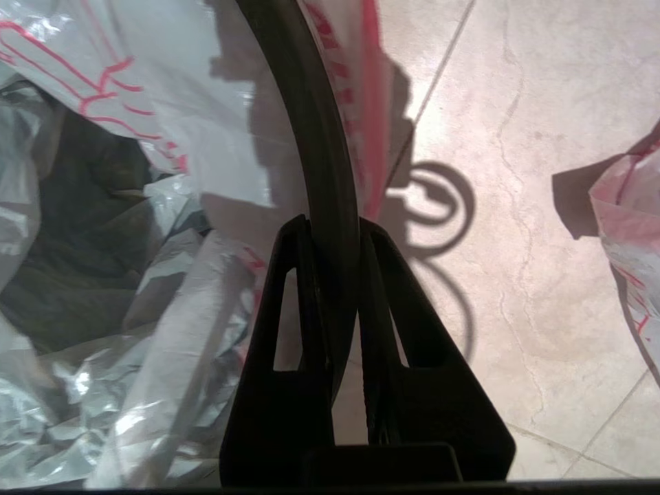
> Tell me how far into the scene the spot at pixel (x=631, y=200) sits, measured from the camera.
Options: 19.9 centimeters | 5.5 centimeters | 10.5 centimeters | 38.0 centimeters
38.0 centimeters
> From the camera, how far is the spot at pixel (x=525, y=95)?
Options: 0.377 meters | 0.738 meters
0.377 meters
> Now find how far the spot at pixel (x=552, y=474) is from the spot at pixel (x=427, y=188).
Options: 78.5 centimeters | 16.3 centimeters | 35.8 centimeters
35.8 centimeters
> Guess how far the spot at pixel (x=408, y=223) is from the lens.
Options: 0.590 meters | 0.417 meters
0.417 meters
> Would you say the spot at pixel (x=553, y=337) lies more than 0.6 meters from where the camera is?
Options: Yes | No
No
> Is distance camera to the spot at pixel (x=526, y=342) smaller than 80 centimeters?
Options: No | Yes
Yes
